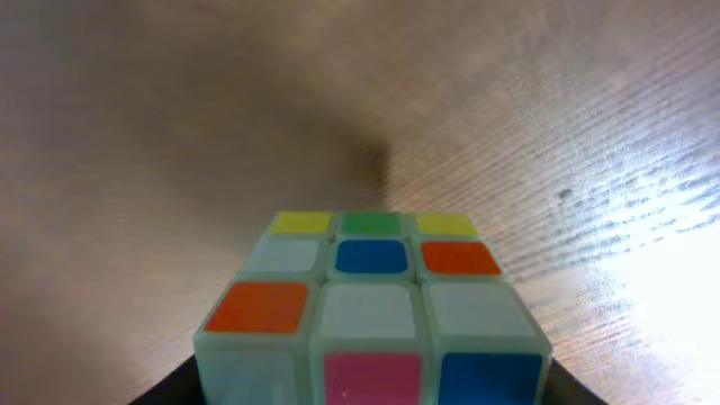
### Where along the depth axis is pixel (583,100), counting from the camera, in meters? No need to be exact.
Approximately 0.12 m

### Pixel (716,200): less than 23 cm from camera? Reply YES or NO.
YES

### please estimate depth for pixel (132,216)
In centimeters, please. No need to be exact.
Approximately 16 cm

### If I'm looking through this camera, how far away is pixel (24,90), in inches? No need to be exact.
Approximately 6 in

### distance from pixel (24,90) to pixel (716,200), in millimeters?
Approximately 261 mm

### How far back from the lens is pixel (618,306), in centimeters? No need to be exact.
Approximately 14 cm

